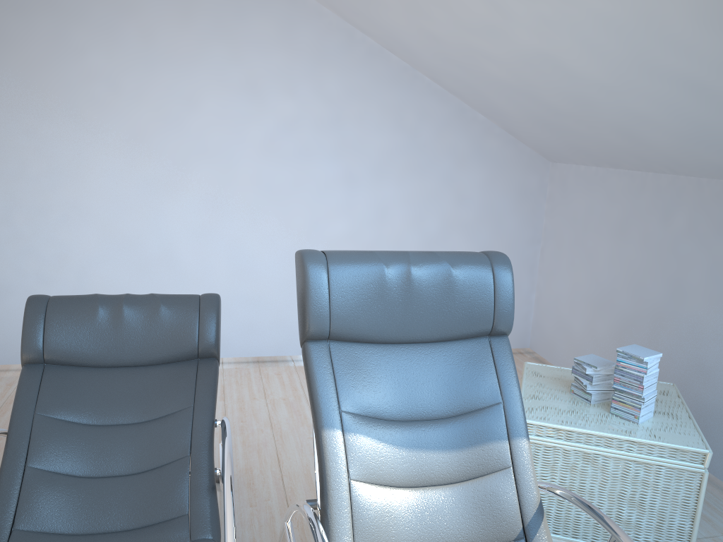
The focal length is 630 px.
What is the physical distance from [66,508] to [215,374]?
68 centimetres

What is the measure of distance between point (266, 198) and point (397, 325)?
2419mm

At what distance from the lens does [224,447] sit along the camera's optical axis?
6.32 feet

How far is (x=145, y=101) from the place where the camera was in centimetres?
395

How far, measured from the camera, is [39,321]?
236 cm

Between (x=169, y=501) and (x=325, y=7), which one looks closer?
(x=169, y=501)

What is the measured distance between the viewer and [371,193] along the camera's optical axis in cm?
441

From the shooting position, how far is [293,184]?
427 cm

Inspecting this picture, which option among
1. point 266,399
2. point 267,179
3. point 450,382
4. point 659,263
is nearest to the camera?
point 450,382

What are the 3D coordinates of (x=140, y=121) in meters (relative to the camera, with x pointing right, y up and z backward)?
(-1.40, 0.95, -3.96)

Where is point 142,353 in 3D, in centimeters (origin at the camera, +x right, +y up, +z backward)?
(-85, -32, -244)

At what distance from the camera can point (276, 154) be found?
4.20m

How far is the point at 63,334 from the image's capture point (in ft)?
7.78

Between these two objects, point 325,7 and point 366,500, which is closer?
point 366,500

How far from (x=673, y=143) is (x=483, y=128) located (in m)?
1.66

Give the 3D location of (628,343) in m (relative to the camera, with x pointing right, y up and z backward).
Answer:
(1.62, -0.44, -3.80)

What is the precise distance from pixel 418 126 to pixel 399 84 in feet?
1.04

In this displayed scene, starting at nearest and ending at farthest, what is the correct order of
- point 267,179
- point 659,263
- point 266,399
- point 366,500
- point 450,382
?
point 366,500
point 450,382
point 659,263
point 266,399
point 267,179

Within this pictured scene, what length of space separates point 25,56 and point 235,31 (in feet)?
4.11

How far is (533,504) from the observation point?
189 cm

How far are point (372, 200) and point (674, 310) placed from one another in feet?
6.71

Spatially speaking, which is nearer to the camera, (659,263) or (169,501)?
(169,501)

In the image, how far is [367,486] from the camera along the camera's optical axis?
1828 mm
